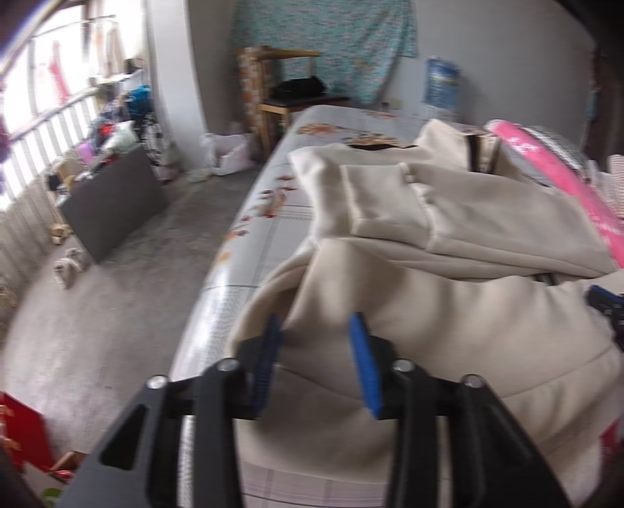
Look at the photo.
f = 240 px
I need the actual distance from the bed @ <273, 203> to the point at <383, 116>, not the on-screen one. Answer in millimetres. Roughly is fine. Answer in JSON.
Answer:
{"answer_mm": 484}
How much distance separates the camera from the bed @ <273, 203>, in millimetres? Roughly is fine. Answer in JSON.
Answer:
{"answer_mm": 235}
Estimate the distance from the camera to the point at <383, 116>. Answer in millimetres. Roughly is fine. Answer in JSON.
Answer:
{"answer_mm": 520}
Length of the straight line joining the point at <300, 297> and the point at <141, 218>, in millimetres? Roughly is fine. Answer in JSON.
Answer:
{"answer_mm": 1294}
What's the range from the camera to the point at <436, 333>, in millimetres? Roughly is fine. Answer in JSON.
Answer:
{"answer_mm": 119}
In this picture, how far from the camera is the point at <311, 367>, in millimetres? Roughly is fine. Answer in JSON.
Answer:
{"answer_mm": 112}
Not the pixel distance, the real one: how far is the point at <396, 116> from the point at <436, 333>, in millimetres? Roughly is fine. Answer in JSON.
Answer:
{"answer_mm": 602}
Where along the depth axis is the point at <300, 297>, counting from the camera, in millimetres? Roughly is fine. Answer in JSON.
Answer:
{"answer_mm": 130}
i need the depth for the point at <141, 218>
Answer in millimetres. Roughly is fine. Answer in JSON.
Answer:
{"answer_mm": 1023}
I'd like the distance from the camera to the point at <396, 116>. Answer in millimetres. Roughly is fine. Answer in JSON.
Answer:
{"answer_mm": 520}
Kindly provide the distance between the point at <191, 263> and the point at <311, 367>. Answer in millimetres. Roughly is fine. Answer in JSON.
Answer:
{"answer_mm": 881}
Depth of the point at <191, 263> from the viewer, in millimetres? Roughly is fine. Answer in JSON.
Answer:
{"answer_mm": 855}
